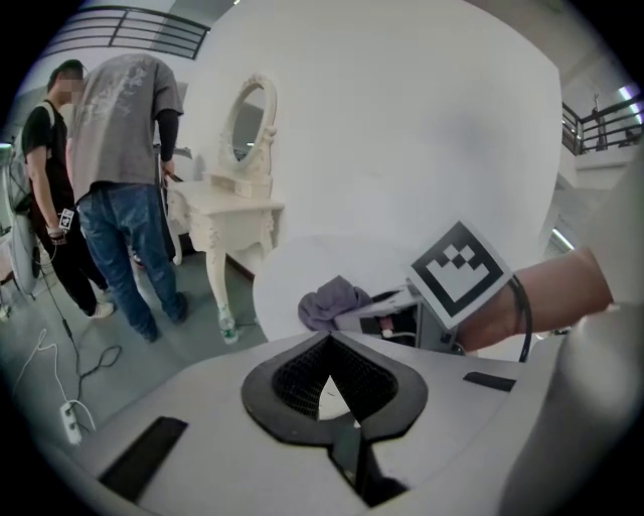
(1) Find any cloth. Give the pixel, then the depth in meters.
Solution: (x=329, y=300), 0.200 metres
